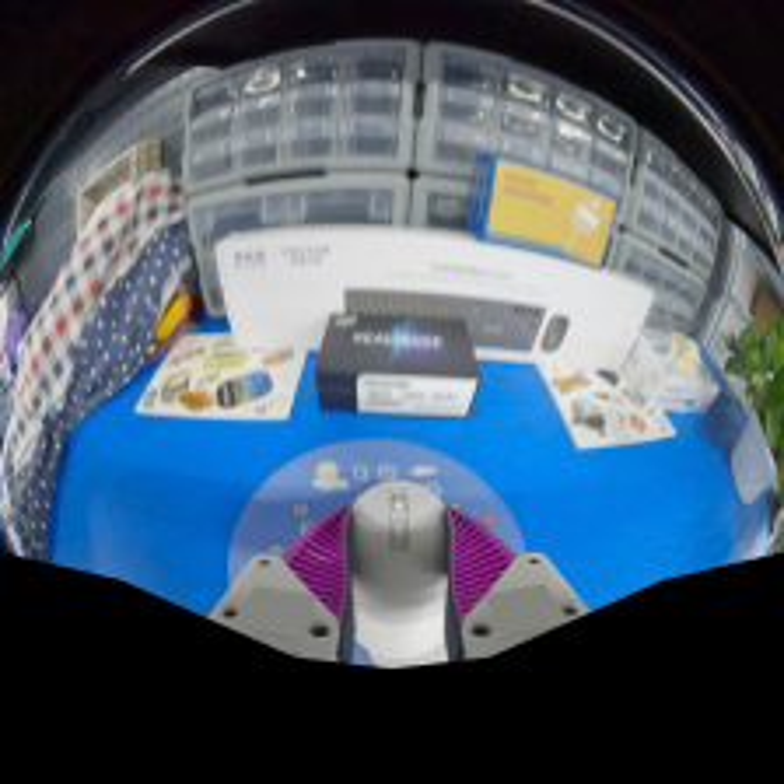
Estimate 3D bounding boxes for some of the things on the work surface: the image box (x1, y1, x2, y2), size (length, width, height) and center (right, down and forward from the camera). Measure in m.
1. black RealSense box: [315, 315, 480, 416], [0.140, 0.085, 0.052], [0.005, -0.023, 0.294] m

